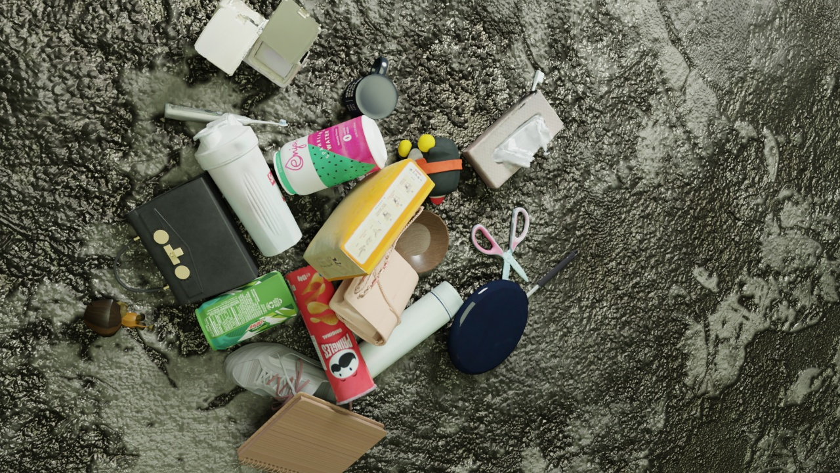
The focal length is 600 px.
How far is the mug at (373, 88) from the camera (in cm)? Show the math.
Edges: (379, 56), (379, 119)
Real size across the view ~ 10.3 cm
Size in the image = 119 - 56 = 63 px
Depth = focal length * real size / size in the image = 600 * 10.3 / 63 = 98.1 cm
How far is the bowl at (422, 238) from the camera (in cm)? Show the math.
Edges: (444, 222), (408, 262)
Real size across the view ~ 9.8 cm
Size in the image = sqrt((444 - 408)**2 + (262 - 222)**2) = 54 px
Depth = focal length * real size / size in the image = 600 * 9.8 / 54 = 108.9 cm
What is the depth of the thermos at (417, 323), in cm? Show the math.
Edges: (365, 362), (457, 292)
Real size across the view ~ 21.1 cm
Size in the image = sqrt((457 - 365)**2 + (362 - 292)**2) = 116 px
Depth = focal length * real size / size in the image = 600 * 21.1 / 116 = 109.1 cm
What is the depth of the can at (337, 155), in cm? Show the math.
Edges: (277, 177), (383, 139)
Real size across the view ~ 18.0 cm
Size in the image = sqrt((383 - 277)**2 + (177 - 139)**2) = 113 px
Depth = focal length * real size / size in the image = 600 * 18.0 / 113 = 95.6 cm
